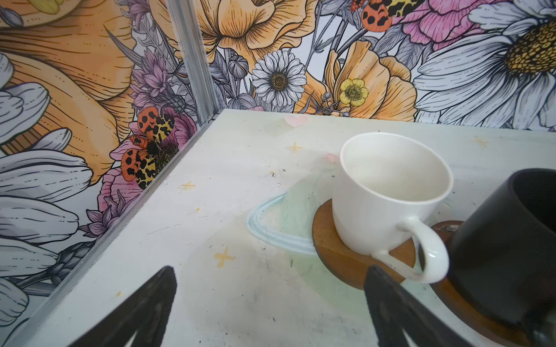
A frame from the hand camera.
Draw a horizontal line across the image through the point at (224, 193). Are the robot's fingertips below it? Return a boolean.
true
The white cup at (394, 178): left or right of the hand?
right
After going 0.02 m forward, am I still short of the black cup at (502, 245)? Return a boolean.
true
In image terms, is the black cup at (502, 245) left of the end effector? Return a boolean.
false
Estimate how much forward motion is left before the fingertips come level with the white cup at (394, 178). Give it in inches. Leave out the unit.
4
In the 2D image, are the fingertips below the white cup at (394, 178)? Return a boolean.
true
